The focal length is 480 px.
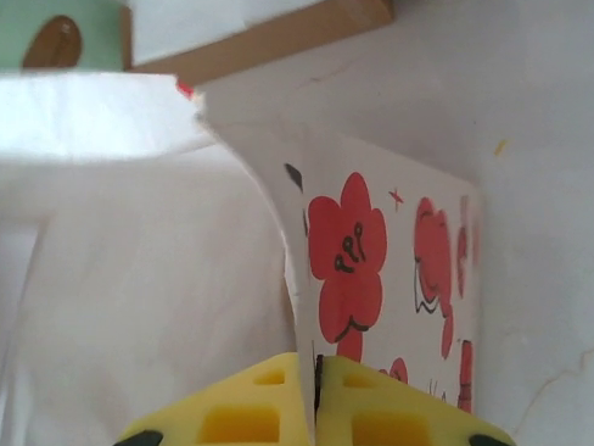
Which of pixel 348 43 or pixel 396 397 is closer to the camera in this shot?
pixel 396 397

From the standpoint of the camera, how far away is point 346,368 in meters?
0.084

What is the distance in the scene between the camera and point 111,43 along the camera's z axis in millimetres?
402

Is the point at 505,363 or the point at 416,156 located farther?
the point at 416,156

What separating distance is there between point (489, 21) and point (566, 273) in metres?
0.169

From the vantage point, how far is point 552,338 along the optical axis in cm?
28.3

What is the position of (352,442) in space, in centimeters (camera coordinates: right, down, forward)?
(0.8, 3.0, 6.5)

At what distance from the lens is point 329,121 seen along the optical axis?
0.355 m

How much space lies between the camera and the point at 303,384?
0.075 m

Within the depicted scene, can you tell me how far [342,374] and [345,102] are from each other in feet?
0.960

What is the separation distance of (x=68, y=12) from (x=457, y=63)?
0.960 feet

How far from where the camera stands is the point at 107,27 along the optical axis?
0.397 metres

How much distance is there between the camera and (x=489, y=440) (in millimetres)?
62

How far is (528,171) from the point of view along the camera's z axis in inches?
11.54

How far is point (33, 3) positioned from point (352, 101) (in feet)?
0.785

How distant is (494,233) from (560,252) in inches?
1.53

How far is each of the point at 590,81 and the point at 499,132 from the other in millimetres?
59

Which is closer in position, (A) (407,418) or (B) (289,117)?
(A) (407,418)

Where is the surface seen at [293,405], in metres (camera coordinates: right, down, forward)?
(0.000, 0.027, 0.072)

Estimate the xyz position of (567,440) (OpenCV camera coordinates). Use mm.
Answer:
(158, 127, 276)

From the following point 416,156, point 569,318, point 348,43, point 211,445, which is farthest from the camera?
point 348,43

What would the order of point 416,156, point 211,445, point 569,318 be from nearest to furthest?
point 211,445 < point 569,318 < point 416,156

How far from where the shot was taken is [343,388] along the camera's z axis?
0.077 metres
